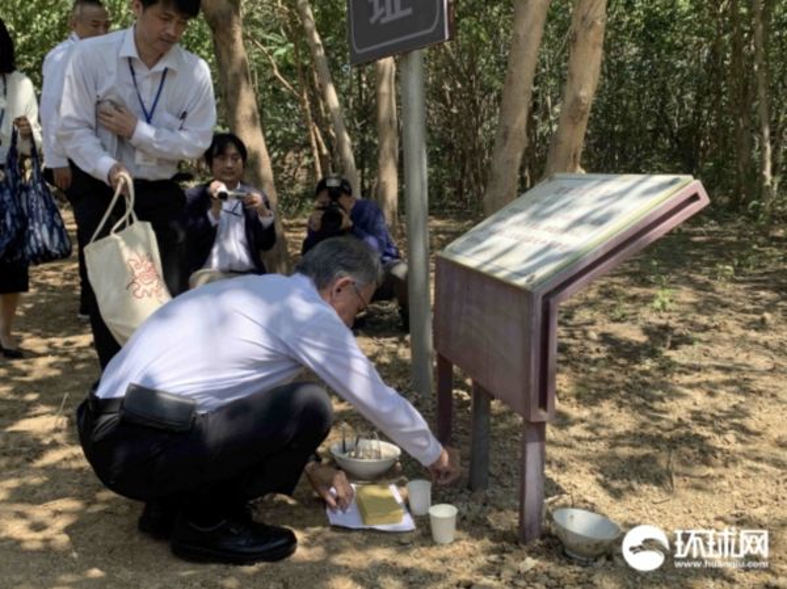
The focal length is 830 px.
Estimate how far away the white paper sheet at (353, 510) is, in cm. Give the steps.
Opposite edges: (326, 513), (410, 513)
Actual size ≈ 26.6 cm
Size in pixels = 410 − 326 = 84 px
Distance = focal length × actual size / size in pixels = 830 × 26.6 / 84 = 262.8 cm
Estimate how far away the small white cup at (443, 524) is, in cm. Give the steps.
Opposite edges: (443, 503), (443, 544)
Actual size ≈ 12.4 cm
Size in pixels = 544 − 503 = 41 px
Distance = focal length × actual size / size in pixels = 830 × 12.4 / 41 = 251.0 cm
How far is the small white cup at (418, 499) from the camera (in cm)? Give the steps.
Opposite edges: (419, 478), (419, 516)
Actual size ≈ 12.1 cm
Size in pixels = 516 − 478 = 38 px
Distance = focal length × actual size / size in pixels = 830 × 12.1 / 38 = 264.3 cm
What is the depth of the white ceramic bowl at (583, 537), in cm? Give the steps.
Opposite edges: (555, 532), (622, 532)
Actual size ≈ 19.7 cm
Size in pixels = 622 − 555 = 67 px
Distance = focal length × actual size / size in pixels = 830 × 19.7 / 67 = 244.0 cm
